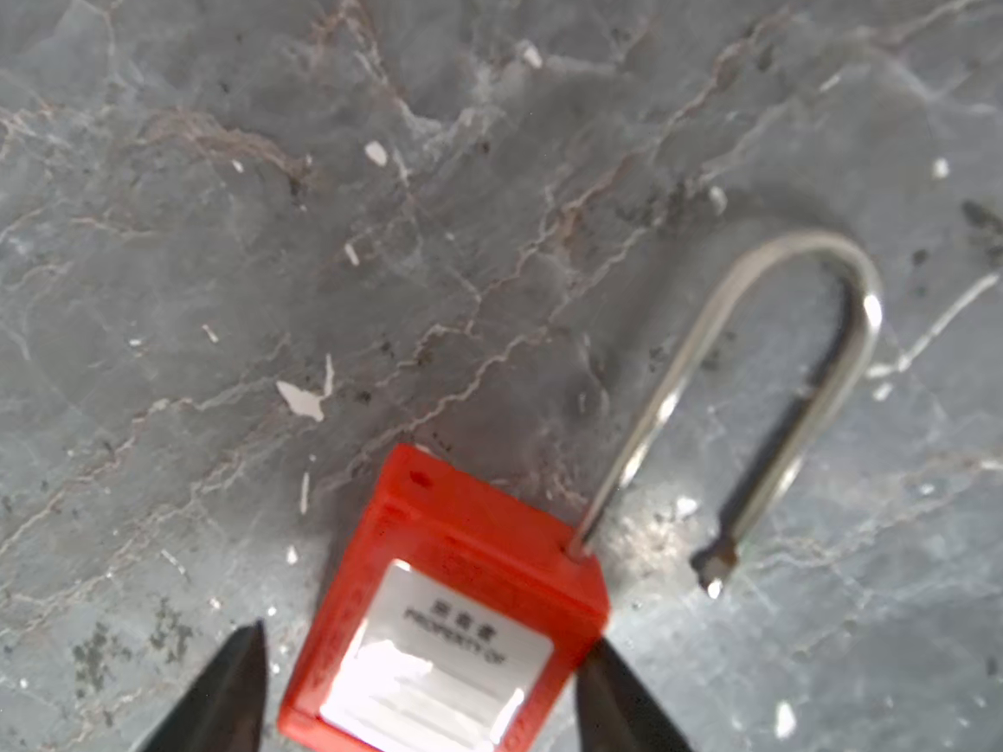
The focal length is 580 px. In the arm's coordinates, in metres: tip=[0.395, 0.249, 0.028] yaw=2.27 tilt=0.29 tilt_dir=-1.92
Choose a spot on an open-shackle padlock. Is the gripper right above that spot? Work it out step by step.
Open-shackle padlock: at (464, 612)
Spot straight below the gripper: (413, 659)
Error right in the image ~ 0.008 m
Error up in the image ~ 0.011 m
Image right, in the arm's axes = (cos(yaw), sin(yaw)) = (cos(2.27), sin(2.27)) = (-0.644, 0.765)
Image up, in the arm's axes = (-sin(yaw), cos(yaw)) = (-0.765, -0.644)
Move = error right * image right + error up * image up = 0.008 * (-0.644, 0.765) + 0.011 * (-0.765, -0.644) = (-0.014, -0.001) m
New position = tip + move = (0.395, 0.249) + (-0.014, -0.001) = (0.381, 0.248) m
Length of the move = sqrt((-0.014)**2 + (-0.001)**2) = 0.014 m
Lined up (within 0.02 m)? 0.014 < 0.02, so yes
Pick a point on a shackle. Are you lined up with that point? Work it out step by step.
Shackle: at (845, 254)
Spot straight below the gripper: (413, 659)
Error right in the image ~ 0.065 m
Error up in the image ~ 0.060 m
Image right, in the arm's axes = (cos(yaw), sin(yaw)) = (cos(2.27), sin(2.27)) = (-0.644, 0.765)
Image up, in the arm's axes = (-sin(yaw), cos(yaw)) = (-0.765, -0.644)
Move = error right * image right + error up * image up = 0.065 * (-0.644, 0.765) + 0.060 * (-0.765, -0.644) = (-0.088, 0.011) m
New position = tip + move = (0.395, 0.249) + (-0.088, 0.011) = (0.307, 0.260) m
Length of the move = sqrt((-0.088)**2 + 0.011**2) = 0.089 m
Lined up (within 0.02 m)? 0.089 >= 0.02, so no
